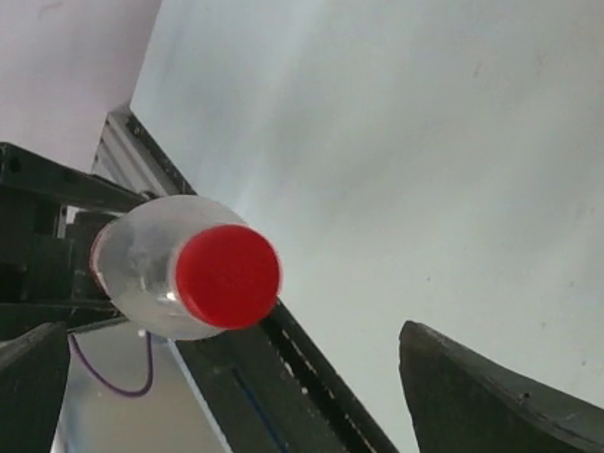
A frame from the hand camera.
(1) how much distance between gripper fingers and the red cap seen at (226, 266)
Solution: Roughly 2.0cm
